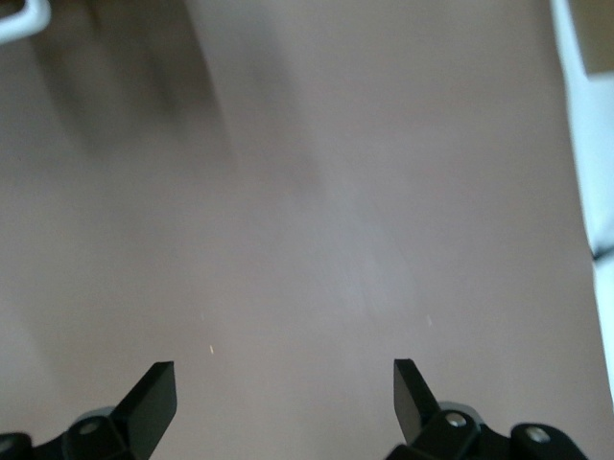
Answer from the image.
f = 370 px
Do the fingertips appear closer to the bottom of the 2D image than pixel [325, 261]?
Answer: yes
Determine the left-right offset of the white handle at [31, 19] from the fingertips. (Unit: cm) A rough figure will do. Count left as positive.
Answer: +18
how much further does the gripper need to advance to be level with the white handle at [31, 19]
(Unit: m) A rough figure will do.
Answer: 0.11
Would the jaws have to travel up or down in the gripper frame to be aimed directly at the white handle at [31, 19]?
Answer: up
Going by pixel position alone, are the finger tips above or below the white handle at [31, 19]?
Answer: below
